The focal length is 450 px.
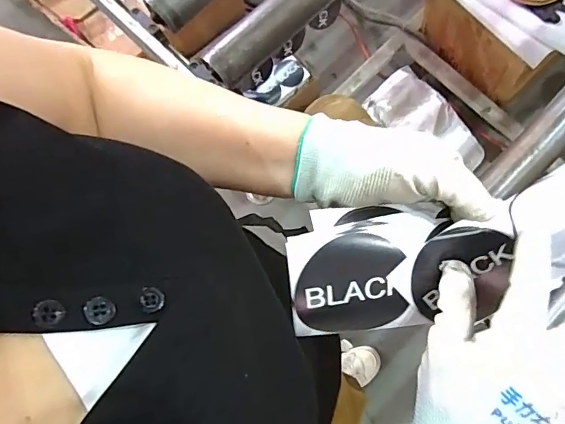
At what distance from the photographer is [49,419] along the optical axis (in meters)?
0.175

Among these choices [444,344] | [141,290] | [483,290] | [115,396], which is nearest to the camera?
[115,396]

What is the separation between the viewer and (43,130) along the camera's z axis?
0.210 meters

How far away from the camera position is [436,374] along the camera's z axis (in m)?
0.251

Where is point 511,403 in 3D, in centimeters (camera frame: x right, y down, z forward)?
(12.1, 10.2, 21.7)

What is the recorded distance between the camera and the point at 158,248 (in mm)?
204

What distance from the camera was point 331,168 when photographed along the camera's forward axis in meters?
0.287

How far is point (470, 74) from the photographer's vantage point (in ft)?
4.035

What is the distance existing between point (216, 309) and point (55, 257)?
0.216ft

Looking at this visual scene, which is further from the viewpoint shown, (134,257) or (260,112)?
(260,112)

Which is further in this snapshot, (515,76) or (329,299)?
(515,76)

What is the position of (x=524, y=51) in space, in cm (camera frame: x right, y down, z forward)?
(54.2, -35.8, 95.6)

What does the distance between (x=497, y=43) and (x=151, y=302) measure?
1089 mm

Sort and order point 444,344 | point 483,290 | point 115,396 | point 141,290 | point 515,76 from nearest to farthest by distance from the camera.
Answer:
point 115,396 < point 141,290 < point 444,344 < point 483,290 < point 515,76

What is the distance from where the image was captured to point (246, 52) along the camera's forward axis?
661 mm

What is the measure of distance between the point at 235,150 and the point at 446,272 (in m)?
0.163

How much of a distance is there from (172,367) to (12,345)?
5.6cm

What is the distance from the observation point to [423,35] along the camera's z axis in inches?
49.51

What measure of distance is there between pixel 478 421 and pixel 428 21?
1.210 metres

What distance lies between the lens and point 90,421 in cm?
16.9

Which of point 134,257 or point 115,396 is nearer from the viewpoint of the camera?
point 115,396

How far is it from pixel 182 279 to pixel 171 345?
2.8 cm

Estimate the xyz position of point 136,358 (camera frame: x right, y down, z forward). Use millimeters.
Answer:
(-55, 58, 183)
